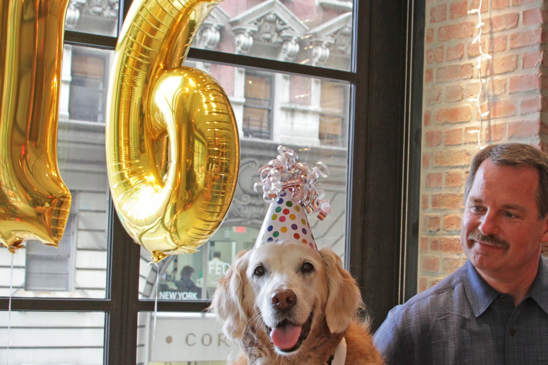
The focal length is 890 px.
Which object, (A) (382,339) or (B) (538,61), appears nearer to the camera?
(A) (382,339)

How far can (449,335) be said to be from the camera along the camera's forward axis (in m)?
2.17

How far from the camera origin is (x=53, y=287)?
295 centimetres

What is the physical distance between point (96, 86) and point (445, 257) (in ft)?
4.63

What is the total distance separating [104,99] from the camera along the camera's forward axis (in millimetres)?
3038

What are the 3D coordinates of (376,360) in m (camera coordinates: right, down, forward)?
(0.23, 0.40, 1.95)

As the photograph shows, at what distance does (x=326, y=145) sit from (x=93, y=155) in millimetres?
906

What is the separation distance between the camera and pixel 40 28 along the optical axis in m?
0.57

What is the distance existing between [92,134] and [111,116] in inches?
97.5

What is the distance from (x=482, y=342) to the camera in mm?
2146

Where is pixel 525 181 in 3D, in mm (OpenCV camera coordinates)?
(658, -4, 2287)

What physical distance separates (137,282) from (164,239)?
2.52 m

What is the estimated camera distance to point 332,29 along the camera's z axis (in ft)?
11.5

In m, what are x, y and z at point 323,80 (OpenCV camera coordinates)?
(0.19, -0.40, 3.46)

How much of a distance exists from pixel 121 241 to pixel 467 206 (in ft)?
4.07

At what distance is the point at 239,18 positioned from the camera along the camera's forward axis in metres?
3.33

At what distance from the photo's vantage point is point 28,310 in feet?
9.54

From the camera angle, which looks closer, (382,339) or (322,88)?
(382,339)

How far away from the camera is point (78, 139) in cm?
302

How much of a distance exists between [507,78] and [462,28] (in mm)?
307

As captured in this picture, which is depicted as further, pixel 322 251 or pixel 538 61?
pixel 538 61
